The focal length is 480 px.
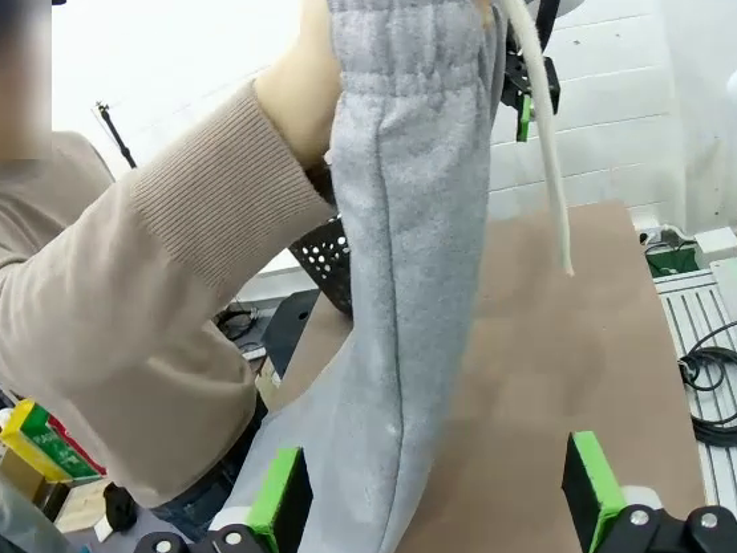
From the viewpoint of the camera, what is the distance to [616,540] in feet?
0.266

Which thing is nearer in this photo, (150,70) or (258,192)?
(258,192)

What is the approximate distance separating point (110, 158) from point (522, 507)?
2.502m

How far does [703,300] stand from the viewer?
0.715 meters

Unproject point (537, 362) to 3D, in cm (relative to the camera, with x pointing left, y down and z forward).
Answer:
(-22.2, 11.3, 59.9)

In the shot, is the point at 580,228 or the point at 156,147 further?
the point at 156,147

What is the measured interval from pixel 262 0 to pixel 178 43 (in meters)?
0.433

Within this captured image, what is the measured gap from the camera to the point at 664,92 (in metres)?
1.441

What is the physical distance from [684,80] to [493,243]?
1260 mm

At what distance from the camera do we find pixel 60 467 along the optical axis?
215.1 centimetres

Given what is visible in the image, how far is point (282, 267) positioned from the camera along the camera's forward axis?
8.208ft

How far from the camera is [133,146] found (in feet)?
7.128

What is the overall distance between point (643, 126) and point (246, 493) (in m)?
1.767

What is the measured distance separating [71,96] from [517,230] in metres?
2.324

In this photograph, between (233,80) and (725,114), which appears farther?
(233,80)

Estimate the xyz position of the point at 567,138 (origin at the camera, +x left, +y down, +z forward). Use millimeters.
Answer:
(-759, -536, 1686)

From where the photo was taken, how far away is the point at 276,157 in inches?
8.00

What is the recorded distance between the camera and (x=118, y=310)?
0.235 meters

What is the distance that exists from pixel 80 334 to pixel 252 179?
0.143 metres

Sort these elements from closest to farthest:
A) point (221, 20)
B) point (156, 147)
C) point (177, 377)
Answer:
point (177, 377), point (221, 20), point (156, 147)

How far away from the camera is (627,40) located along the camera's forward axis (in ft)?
4.523

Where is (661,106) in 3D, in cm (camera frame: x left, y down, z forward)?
(-108.3, -64.5, 147.8)

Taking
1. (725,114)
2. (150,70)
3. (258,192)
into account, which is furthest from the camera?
(150,70)
